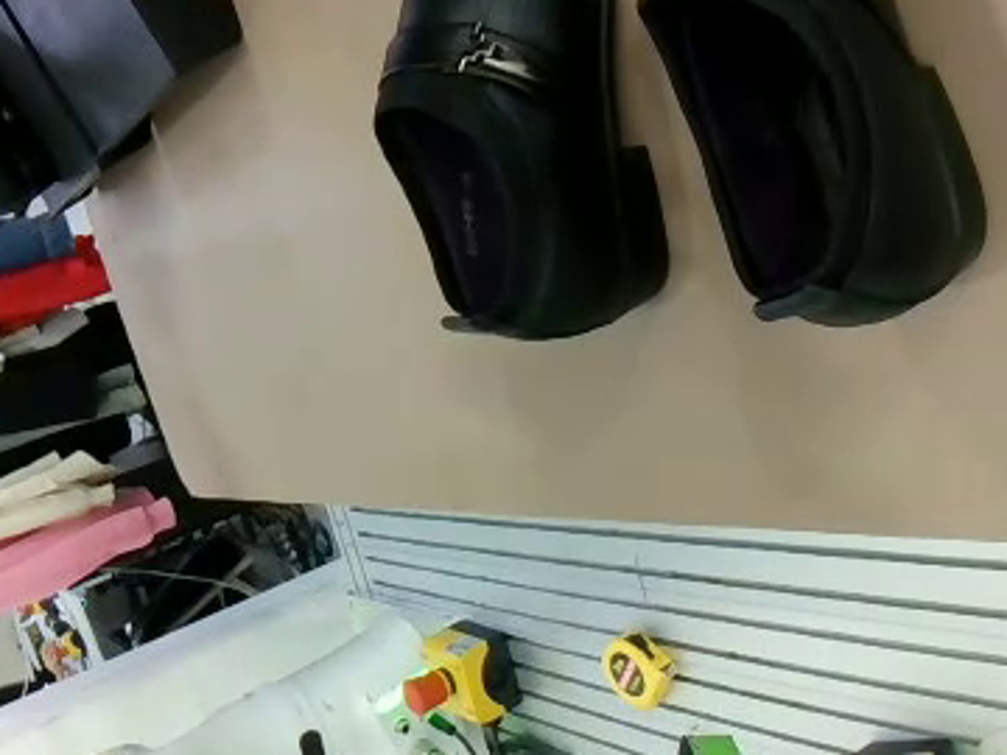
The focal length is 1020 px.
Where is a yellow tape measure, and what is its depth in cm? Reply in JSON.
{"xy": [641, 669], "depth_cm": 76.8}
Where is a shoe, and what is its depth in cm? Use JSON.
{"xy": [784, 130], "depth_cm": 32.3}
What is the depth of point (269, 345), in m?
0.84
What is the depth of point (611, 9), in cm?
41.0
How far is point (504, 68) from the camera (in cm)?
39.1
